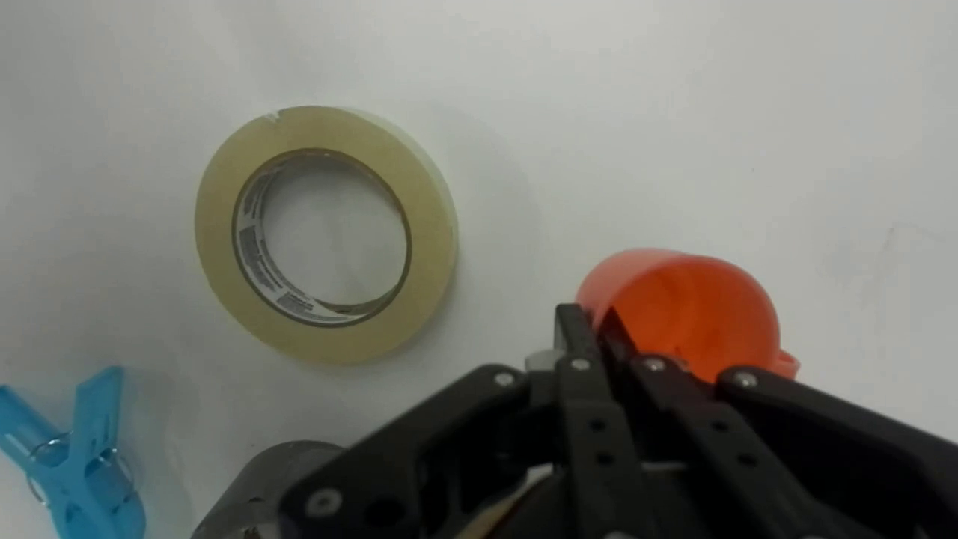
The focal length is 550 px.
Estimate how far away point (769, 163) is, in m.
0.246
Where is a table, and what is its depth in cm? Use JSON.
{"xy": [823, 111], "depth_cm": 23.9}
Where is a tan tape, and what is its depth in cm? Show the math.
Location: (430, 247)
Edge pixels: (194, 222), (458, 247)
Size in the image = √((458 − 194)² + (247 − 222)²) = 265 px
Real size ≈ 12.0 cm
Distance = focal length × real size / size in the image = 550 × 12.0 / 265 = 24.9 cm
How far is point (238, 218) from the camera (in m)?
0.249
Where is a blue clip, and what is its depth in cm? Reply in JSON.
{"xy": [94, 479], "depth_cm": 29.9}
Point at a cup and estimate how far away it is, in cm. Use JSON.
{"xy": [696, 308], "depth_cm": 20.0}
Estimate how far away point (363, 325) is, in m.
0.258
